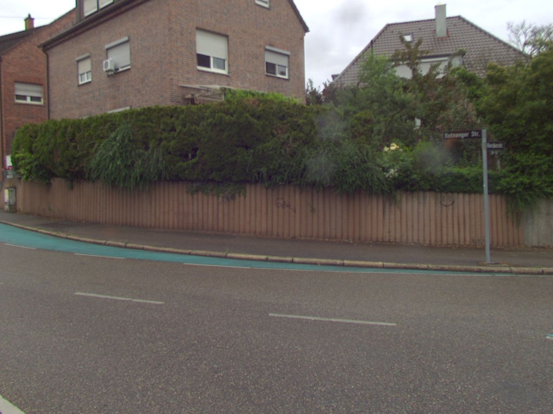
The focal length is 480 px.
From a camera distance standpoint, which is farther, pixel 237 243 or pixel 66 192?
pixel 66 192

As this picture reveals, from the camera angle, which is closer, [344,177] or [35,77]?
[344,177]

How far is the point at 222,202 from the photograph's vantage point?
15.0 meters

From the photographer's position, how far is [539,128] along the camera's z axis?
1460cm

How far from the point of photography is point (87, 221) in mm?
17241

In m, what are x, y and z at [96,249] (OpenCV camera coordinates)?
(-4.65, 1.08, 12.03)

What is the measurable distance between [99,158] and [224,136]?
4577 mm

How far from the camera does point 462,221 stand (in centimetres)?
1481

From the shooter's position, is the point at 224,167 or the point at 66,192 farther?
the point at 66,192

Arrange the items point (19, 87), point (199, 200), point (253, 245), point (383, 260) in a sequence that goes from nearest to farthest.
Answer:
point (383, 260) → point (253, 245) → point (199, 200) → point (19, 87)

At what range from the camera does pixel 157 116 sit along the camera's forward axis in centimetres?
1497

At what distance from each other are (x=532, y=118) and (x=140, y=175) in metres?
12.0

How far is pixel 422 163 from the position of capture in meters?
14.5

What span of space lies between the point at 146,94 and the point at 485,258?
13.3m

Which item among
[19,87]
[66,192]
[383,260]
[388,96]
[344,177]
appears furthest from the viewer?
[19,87]

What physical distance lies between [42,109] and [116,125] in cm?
1710

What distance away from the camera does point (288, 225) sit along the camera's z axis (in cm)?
1468

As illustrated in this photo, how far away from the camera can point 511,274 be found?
10316mm

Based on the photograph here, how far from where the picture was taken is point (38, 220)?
18.7 metres

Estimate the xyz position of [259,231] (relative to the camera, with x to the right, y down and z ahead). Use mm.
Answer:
(-537, 748, 14829)

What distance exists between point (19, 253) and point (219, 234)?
19.1 ft

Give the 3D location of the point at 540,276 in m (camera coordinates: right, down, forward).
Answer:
(5.32, 1.34, 10.28)

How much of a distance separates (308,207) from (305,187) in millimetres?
584
